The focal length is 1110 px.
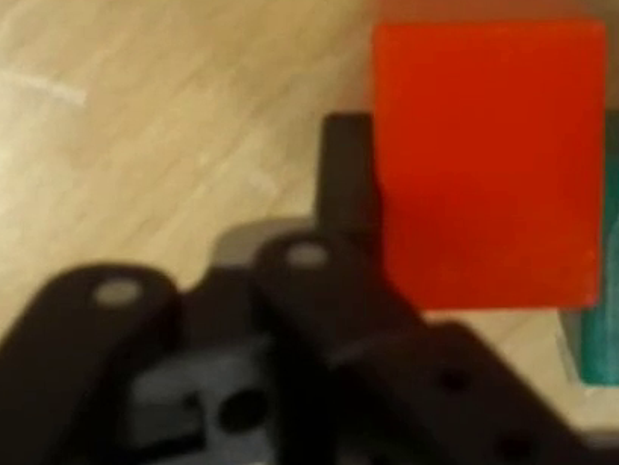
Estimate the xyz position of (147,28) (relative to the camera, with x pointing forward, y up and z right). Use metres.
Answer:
(0.162, 0.030, -0.023)

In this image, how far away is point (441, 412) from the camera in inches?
3.52

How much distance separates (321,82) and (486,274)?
0.141 ft

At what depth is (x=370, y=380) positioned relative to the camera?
9.3 centimetres

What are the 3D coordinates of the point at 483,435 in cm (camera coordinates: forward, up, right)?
(8.7, -1.6, 1.4)

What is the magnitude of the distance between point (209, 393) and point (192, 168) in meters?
0.059

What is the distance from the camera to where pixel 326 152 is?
151mm

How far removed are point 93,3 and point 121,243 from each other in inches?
1.46

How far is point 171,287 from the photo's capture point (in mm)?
119

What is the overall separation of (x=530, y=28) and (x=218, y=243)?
6.4 cm

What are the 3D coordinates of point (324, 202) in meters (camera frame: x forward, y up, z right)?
(0.138, 0.004, 0.002)

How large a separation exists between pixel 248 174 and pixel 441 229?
43mm

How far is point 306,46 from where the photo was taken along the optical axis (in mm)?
161

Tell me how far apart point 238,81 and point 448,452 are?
0.090 m

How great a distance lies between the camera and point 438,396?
9.2 centimetres

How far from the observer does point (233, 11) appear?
0.160 m

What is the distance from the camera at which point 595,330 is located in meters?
0.149

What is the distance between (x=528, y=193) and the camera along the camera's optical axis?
133mm
